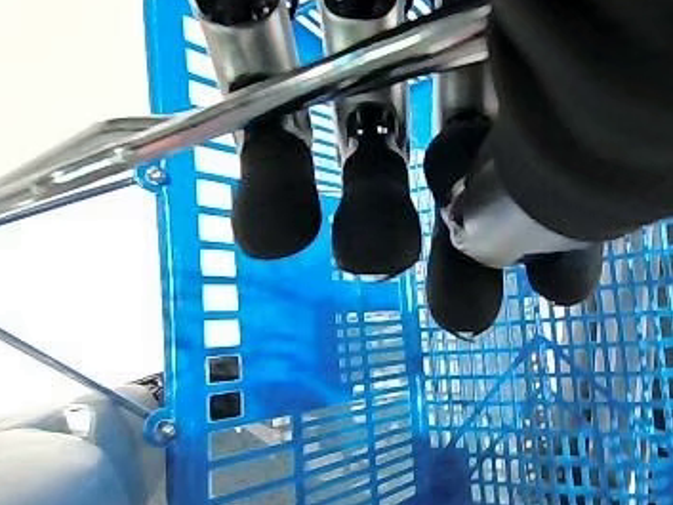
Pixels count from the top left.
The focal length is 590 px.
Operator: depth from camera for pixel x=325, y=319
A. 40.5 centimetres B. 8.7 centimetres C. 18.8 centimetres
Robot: A
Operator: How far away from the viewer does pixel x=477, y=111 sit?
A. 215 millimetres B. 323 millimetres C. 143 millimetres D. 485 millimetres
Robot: C
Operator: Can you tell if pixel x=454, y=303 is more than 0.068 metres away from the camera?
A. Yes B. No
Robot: A
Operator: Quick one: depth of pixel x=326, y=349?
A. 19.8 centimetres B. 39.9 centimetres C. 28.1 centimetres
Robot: B
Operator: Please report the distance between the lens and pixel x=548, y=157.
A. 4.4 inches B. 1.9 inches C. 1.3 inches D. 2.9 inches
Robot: D
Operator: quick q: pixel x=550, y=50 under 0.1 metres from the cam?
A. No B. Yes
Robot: B
